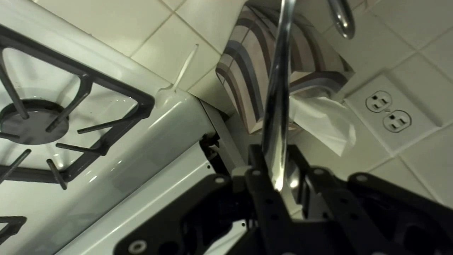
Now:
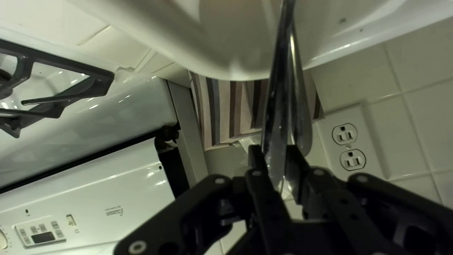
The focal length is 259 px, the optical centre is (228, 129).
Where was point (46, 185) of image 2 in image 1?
[93, 231]
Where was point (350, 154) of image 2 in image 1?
[392, 117]
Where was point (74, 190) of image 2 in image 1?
[122, 225]
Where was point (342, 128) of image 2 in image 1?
[374, 97]
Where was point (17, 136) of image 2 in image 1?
[65, 188]
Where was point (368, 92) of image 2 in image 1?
[386, 60]
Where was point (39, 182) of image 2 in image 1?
[85, 232]
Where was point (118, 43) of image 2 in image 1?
[160, 53]
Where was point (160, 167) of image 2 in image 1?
[209, 166]
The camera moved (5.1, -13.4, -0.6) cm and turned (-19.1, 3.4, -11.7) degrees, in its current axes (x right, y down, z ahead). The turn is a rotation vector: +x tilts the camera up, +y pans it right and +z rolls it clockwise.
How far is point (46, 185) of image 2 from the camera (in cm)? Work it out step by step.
In image 1: (93, 231)
Lens distortion: small
Without the rotation = (93, 231) rotated by (19.1, -3.4, 11.7) degrees = (72, 112)
Shift in y = 112 - 185 = -73 px
Pixels from centre = 112 - 129 = -17 px
Depth = (focal length × move down - pixels from centre × move ahead) / shift = (259 × (-13.4) - (-17) × (-0.6)) / (-73) = (-3470.6 - 10.2) / (-73) = -3480.8 / (-73) = 47.7 cm
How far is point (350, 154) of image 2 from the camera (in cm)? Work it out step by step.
In image 1: (392, 117)
Lens distortion: small
Without the rotation = (392, 117) rotated by (19.1, -3.4, 11.7) degrees = (387, 62)
Shift in y = 62 - 154 = -92 px
Pixels from centre = 62 - 129 = -67 px
Depth = (focal length × move down - pixels from centre × move ahead) / shift = (259 × (-13.4) - (-67) × (-0.6)) / (-92) = (-3470.6 - 40.2) / (-92) = -3510.8 / (-92) = 38.2 cm
